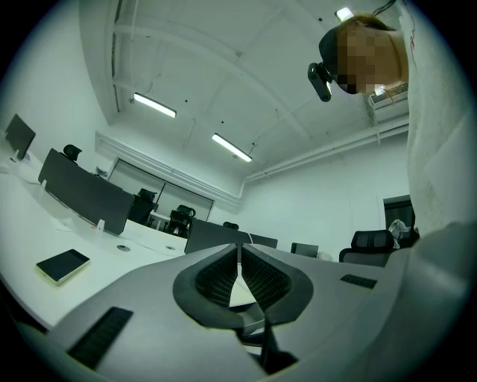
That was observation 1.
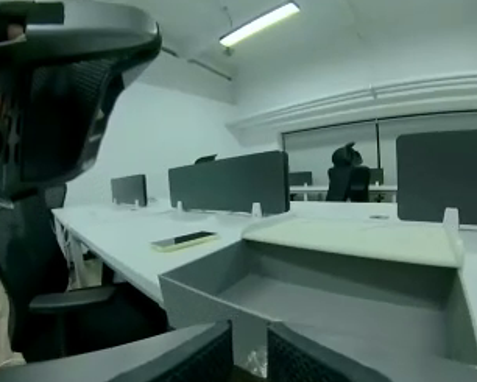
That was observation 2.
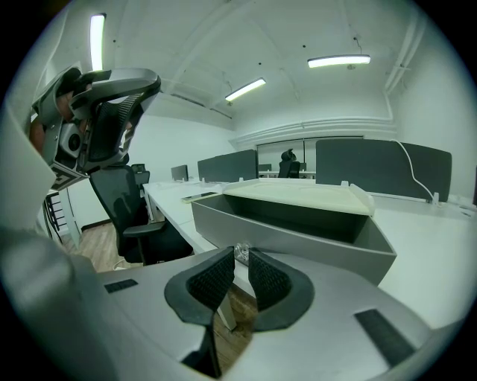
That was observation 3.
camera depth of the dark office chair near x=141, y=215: 0.77 metres
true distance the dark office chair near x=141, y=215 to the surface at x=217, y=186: 0.73 metres
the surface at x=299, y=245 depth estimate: 0.09 metres
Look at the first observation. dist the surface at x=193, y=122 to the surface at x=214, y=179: 1.90 metres
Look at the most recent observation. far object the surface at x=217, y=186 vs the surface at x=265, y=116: the surface at x=265, y=116
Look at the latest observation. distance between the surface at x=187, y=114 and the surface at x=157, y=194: 3.45 metres
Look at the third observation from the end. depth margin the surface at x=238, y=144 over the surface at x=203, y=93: 1.30 metres
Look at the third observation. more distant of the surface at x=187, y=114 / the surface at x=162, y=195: the surface at x=187, y=114
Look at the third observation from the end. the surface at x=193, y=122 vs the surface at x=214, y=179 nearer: the surface at x=193, y=122
